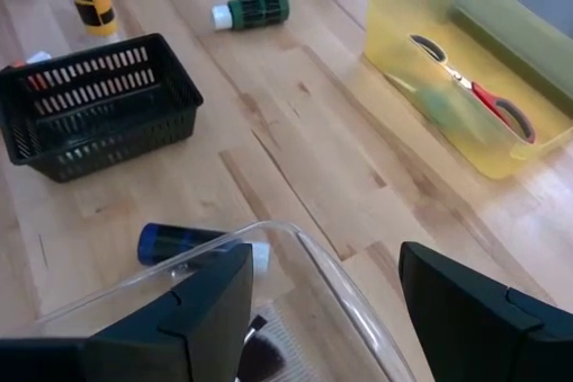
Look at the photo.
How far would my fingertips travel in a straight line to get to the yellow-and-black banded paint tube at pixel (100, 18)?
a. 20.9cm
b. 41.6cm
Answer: b. 41.6cm
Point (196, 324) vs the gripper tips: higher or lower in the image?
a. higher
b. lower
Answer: b. lower
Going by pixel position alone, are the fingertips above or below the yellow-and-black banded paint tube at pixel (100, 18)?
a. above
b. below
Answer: b. below
